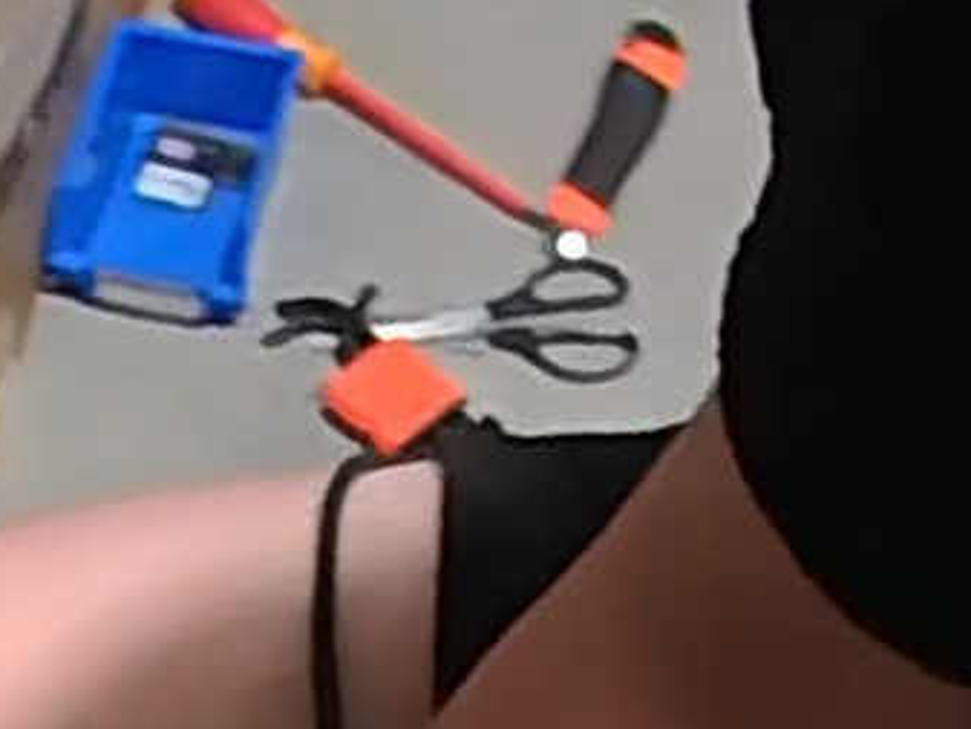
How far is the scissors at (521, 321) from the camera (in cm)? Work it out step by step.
Edges: (371, 333), (637, 333)
Actual size across the line of sight ~ 13.3 cm
Size in pixels = 637 - 371 = 266 px
Focal length ~ 2190 px
Depth = focal length * actual size / size in pixels = 2190 * 13.3 / 266 = 109.5 cm
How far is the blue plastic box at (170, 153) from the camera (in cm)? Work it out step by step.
Edges: (201, 30), (131, 313)
Actual size across the line of sight ~ 15.0 cm
Size in pixels = sqrt((201 - 131)**2 + (313 - 30)**2) = 292 px
Depth = focal length * actual size / size in pixels = 2190 * 15.0 / 292 = 112.5 cm
